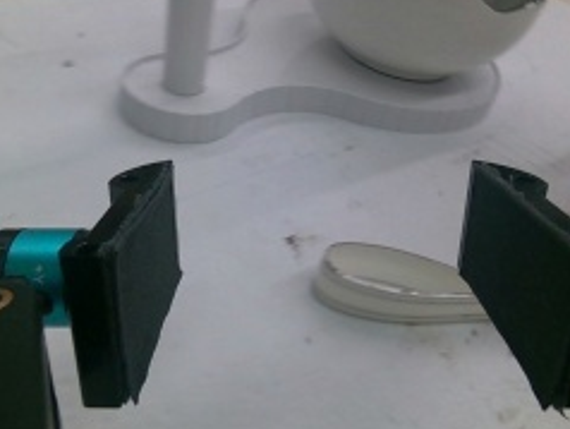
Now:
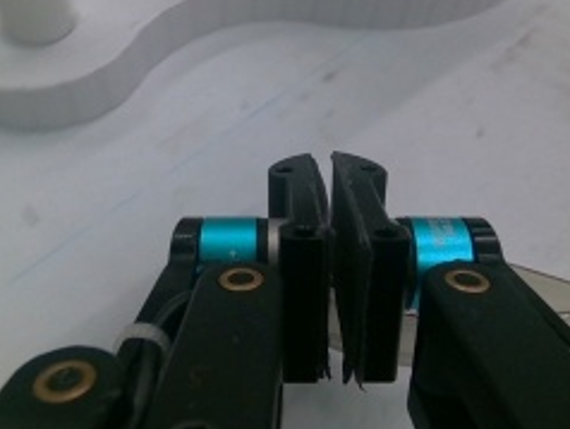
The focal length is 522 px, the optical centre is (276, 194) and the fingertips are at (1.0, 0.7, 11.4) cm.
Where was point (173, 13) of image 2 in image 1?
[261, 94]
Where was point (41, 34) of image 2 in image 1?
[186, 89]
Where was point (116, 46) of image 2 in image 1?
[227, 103]
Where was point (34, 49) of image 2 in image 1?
[180, 96]
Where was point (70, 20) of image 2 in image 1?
[202, 87]
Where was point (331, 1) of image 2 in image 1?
[356, 106]
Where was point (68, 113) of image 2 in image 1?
[193, 134]
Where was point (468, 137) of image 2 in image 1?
[432, 194]
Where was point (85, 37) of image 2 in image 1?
[209, 96]
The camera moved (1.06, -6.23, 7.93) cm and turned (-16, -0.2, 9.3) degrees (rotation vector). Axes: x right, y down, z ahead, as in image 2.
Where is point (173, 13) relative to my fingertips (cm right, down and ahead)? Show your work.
In image 1: (261, 94)
Lens distortion: small
With the camera's turn undone = (261, 94) rotated by (16, 0.2, -9.3) degrees = (231, -65)
Shift in y = -65 - 13 = -78 px
Pixels from centre = -65 - 194 = -259 px
Depth = (focal length * move down - pixels from centre * move ahead) / shift = (522 * (-6.23) - (-259) * 7.93) / (-78) = (-3252.06 - (-2053.87)) / (-78) = -1198.19 / (-78) = 15.4 cm
Right of the camera = (x - centre x) * depth / focal length = (173 - 276) * 15.4 / 522 = -3.0 cm
Down from the camera = (y - centre y) * depth / focal length = (13 - 194) * 15.4 / 522 = -5.3 cm
Offset = (right, down, depth) - fingertips = (-3.0, -5.3, 15.4) - (1.0, 0.7, 11.4) = (-4.0, -6.0, 4.0) cm
Between the fingers? no
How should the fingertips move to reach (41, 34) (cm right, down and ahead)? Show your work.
In image 1: (186, 89)
Lens distortion: small
With the camera's turn undone = (186, 89) rotated by (16, 0.2, -9.3) degrees = (149, -57)
Shift in x = 149 - 41 = 108 px
Pixels from centre = 149 - 276 = -127 px
Depth = (focal length * move right - pixels from centre * move ahead) / shift = (522 * 1.06 - (-127) * 7.93) / 108 = (553.32 - (-1007.11)) / 108 = 1560.43 / 108 = 14.4 cm
Right of the camera = (x - centre x) * depth / focal length = (41 - 276) * 14.4 / 522 = -6.5 cm
Down from the camera = (y - centre y) * depth / focal length = (34 - 194) * 14.4 / 522 = -4.4 cm
Offset = (right, down, depth) - fingertips = (-6.5, -4.4, 14.4) - (1.0, 0.7, 11.4) = (-7.5, -5.1, 3.0) cm
Between the fingers? no
